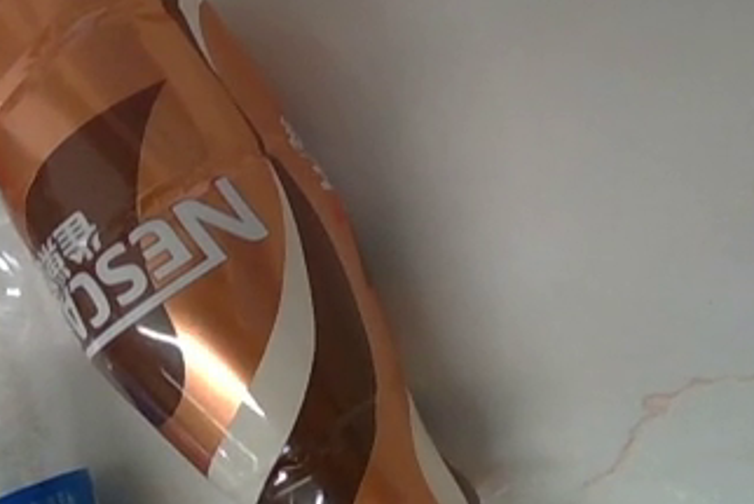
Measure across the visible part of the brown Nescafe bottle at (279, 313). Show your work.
Physical size ≈ 4.6 cm
Edges: (130, 395), (362, 268)
Apparent size = √((362 − 130)² + (395 − 268)²) = 264 px
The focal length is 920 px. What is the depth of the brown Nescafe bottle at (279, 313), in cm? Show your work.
Distance = focal length × physical size / apparent size = 920 × 4.6 / 264 = 16.0 cm
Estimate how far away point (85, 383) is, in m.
0.23
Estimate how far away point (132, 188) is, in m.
0.15
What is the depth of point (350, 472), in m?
0.15
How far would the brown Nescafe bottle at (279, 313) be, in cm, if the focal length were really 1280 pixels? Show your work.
Distance = focal length × physical size / apparent size = 1280 × 4.6 / 264 = 22.3 cm
